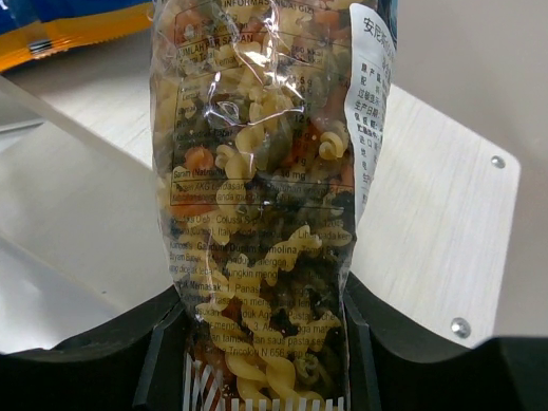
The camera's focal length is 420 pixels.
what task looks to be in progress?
The gripper seems to be picking up or moving a clear bag of pasta.

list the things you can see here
bag of multicolored spiral pasta, black gripper fingers, pale flat panel, blue and orange package

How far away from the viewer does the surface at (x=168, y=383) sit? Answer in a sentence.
Judging by eye, the surface at (x=168, y=383) is 7.7 centimetres from the camera.

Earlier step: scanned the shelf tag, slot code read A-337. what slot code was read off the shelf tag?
A-337

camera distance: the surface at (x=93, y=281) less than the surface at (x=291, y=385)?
Nope.

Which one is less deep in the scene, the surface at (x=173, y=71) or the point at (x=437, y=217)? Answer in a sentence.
Between the surface at (x=173, y=71) and the point at (x=437, y=217), the one more in the foreground is the surface at (x=173, y=71).

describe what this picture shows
A clear bag of multicolored spiral pasta with a white label sits between two black gripper fingers, above a pale panel with part of a blue and orange package at the top left.

